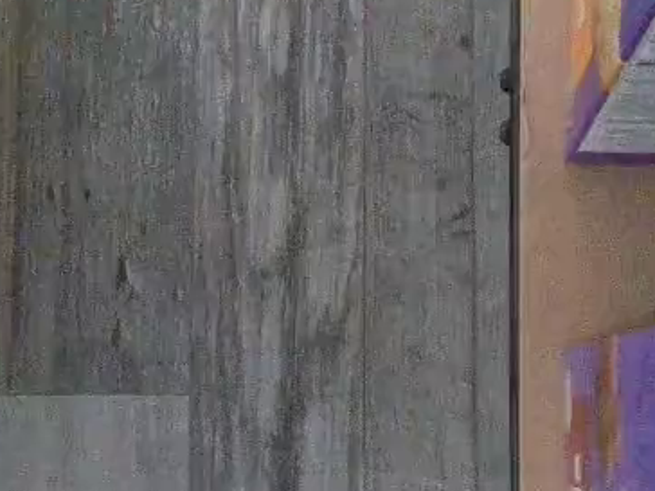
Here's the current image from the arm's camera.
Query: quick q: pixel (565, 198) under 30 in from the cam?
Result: Yes
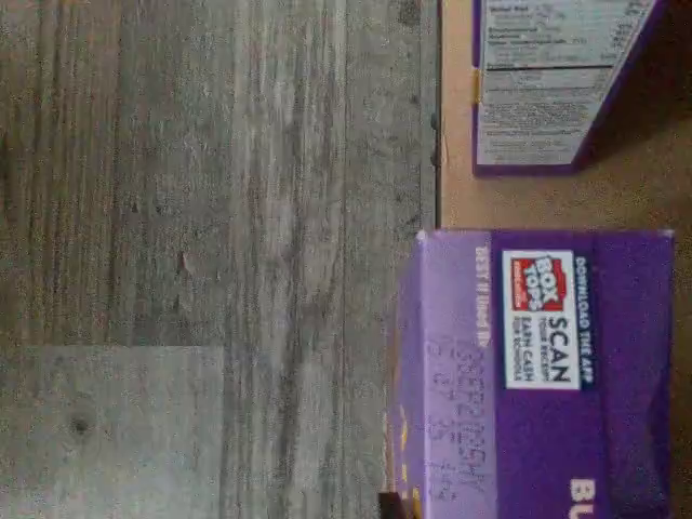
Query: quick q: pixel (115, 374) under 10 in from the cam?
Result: No
